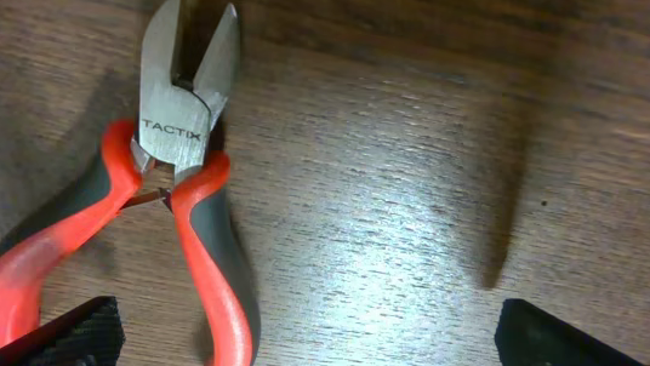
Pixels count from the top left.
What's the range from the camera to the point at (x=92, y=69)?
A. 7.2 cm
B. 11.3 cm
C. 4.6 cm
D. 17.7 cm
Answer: A
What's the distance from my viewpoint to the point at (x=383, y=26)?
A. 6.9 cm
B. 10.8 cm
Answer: A
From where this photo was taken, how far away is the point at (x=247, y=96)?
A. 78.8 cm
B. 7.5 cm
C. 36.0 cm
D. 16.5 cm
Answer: B
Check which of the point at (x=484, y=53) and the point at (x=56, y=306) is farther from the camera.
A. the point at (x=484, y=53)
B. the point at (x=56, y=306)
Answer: B
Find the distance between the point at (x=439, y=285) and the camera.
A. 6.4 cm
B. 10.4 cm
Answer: B
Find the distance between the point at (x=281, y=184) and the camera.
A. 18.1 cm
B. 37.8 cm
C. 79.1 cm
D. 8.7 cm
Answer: D
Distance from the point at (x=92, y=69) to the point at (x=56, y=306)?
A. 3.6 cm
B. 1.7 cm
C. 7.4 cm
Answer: C
